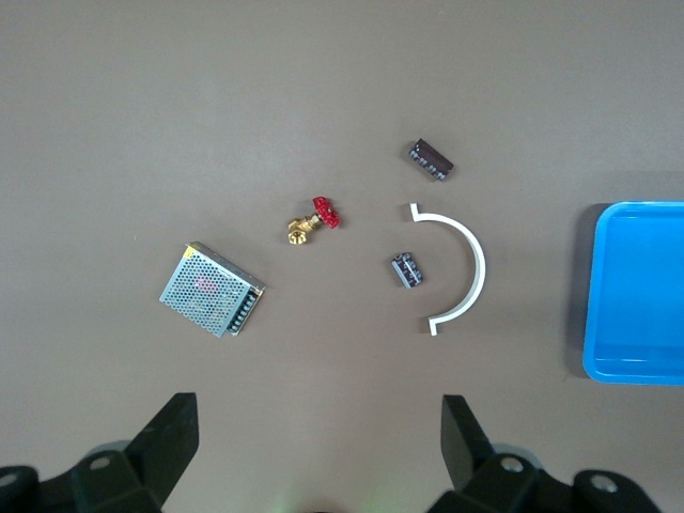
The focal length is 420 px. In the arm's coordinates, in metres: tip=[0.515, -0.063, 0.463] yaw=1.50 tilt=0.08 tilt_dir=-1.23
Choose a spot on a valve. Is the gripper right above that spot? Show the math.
Valve: pixel (300, 227)
Spot straight below the gripper: (360, 265)
Offset right in the image ≈ -0.083 m
Offset up in the image ≈ 0.060 m
Image right, in the arm's axes = (cos(yaw), sin(yaw)) = (cos(1.50), sin(1.50)) = (0.071, 0.997)
Image up, in the arm's axes = (-sin(yaw), cos(yaw)) = (-0.997, 0.071)
Move = offset right × image right + offset up × image up = -0.083 × (0.071, 0.997) + 0.060 × (-0.997, 0.071) = (-0.066, -0.078) m
New position = tip + move = (0.515, -0.063) + (-0.066, -0.078) = (0.449, -0.141) m
Distance to move = √((-0.066)² + (-0.078)²) = 0.102 m
Lined up (within 0.02 m)? 0.102 ≥ 0.02, so no
